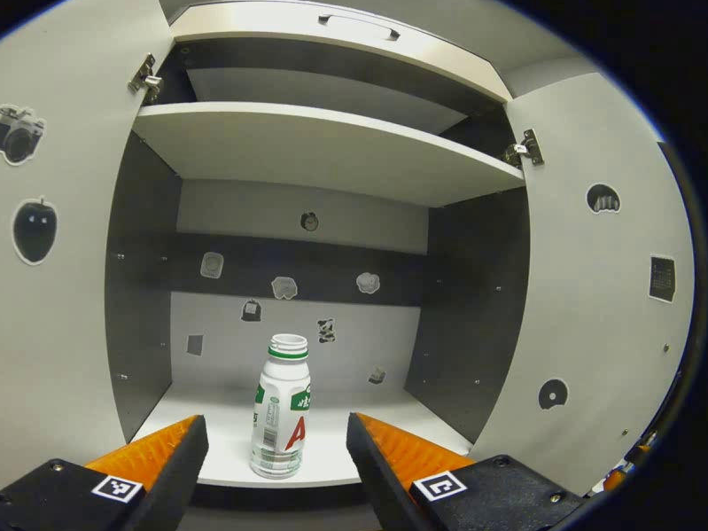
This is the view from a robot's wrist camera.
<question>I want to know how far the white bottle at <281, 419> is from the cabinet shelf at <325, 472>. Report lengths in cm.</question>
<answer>Close to 13.1 centimeters.</answer>
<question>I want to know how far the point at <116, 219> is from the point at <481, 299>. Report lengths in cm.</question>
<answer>Close to 49.0 centimeters.</answer>
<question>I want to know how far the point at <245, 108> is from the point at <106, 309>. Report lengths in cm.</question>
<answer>Close to 26.0 centimeters.</answer>
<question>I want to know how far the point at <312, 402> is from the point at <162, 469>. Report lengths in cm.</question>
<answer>Close to 44.4 centimeters.</answer>
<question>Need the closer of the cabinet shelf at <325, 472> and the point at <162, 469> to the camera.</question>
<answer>The nearer one is the point at <162, 469>.</answer>
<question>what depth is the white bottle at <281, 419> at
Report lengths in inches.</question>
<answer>Approximately 8.9 inches.</answer>
